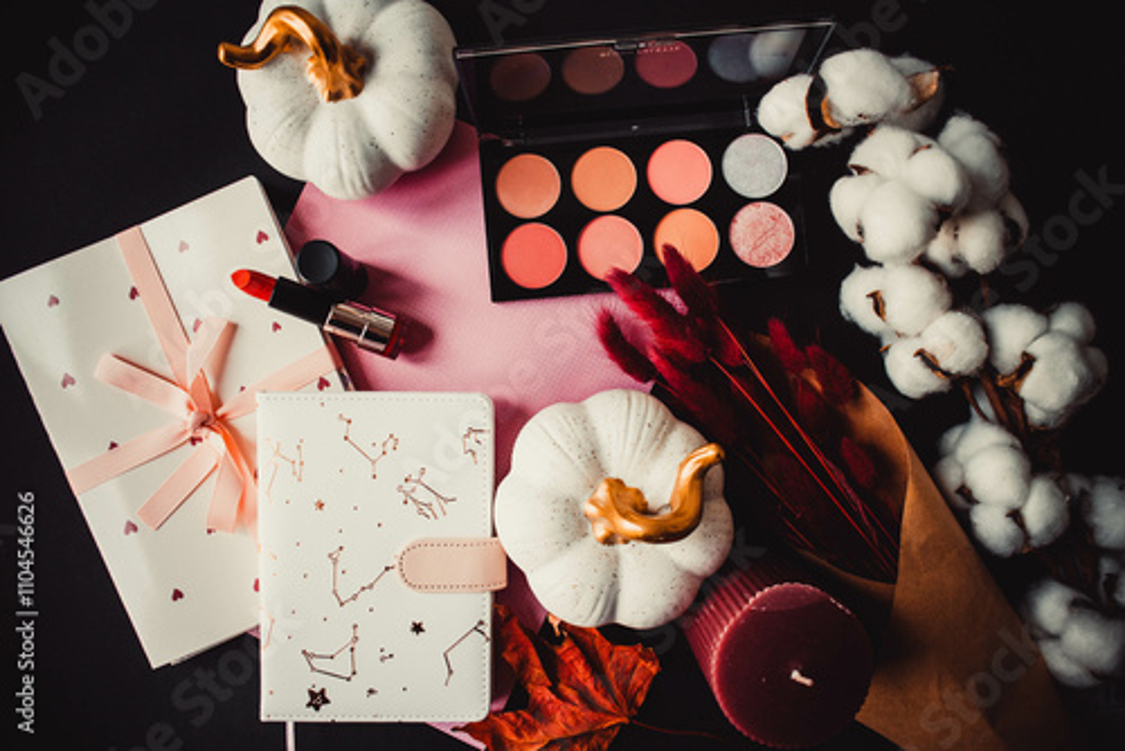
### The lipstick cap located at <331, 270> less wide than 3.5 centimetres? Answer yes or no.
Yes

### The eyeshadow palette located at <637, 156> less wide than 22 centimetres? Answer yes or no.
Yes

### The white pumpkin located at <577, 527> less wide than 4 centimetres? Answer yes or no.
No

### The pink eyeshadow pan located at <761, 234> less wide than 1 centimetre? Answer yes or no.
No

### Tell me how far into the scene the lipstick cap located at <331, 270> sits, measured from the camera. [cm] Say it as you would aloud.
Thirty-six centimetres

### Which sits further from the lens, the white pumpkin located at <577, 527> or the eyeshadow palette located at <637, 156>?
The eyeshadow palette

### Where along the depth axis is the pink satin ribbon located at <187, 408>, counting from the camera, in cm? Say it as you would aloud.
Thirty-eight centimetres

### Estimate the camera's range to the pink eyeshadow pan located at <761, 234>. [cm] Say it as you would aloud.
Thirty-seven centimetres

